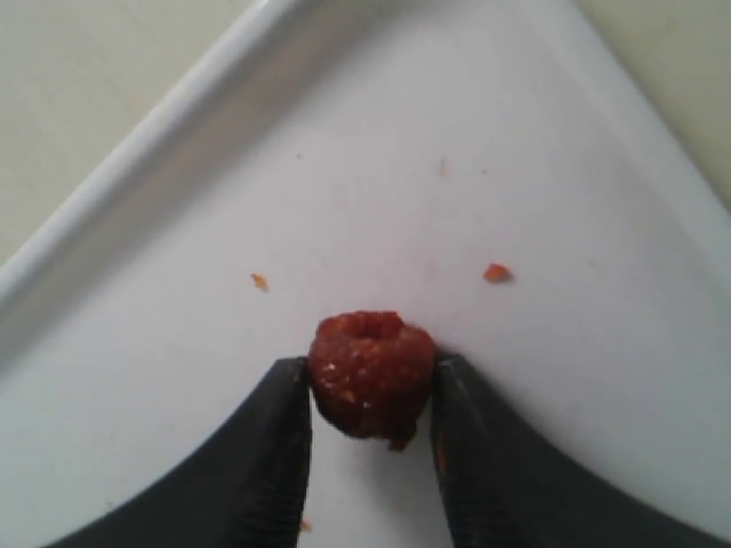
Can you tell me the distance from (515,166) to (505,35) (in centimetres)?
2.4

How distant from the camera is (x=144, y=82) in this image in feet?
0.449

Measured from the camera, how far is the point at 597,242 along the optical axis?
10.8 centimetres

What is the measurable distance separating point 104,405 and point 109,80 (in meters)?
0.090

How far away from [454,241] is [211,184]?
0.060m

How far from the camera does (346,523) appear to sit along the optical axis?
14.3cm

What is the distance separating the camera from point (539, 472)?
74mm

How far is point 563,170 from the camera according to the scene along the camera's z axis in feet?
0.353

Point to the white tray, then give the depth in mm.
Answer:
[173,344], 150 mm

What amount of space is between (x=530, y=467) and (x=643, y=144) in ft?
0.198

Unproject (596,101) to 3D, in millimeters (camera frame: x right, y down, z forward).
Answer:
(42, -26, 102)

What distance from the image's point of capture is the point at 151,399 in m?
0.156

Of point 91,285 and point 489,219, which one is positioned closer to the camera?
point 489,219

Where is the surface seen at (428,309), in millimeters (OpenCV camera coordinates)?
(14, 13, 123)

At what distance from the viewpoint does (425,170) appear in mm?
117

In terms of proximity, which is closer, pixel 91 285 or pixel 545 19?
pixel 545 19

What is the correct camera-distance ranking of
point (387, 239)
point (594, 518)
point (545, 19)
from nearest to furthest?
1. point (594, 518)
2. point (545, 19)
3. point (387, 239)

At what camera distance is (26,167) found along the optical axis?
0.156 metres
